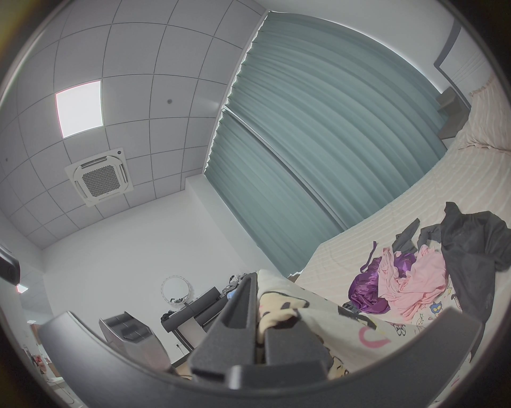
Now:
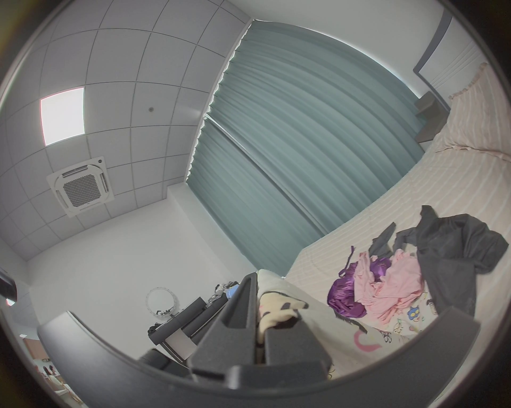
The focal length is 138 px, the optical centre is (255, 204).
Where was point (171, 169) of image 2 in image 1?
[189, 161]
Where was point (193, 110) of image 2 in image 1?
[211, 102]
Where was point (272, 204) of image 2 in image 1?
[291, 197]
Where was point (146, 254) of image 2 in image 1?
[164, 243]
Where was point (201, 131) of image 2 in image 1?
[220, 123]
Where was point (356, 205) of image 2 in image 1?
[377, 201]
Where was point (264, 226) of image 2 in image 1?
[282, 219]
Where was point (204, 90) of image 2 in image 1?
[222, 81]
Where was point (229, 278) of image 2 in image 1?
[243, 269]
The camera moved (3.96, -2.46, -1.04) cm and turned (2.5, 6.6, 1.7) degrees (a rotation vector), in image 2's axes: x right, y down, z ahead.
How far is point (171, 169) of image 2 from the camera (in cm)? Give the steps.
Same point in image 1: (189, 161)
Lens distortion: too large to triangulate
Estimated depth ≈ 243.0 cm
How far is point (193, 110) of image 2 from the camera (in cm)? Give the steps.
Same point in image 1: (211, 102)
Lens distortion: too large to triangulate
Estimated depth ≈ 180.9 cm
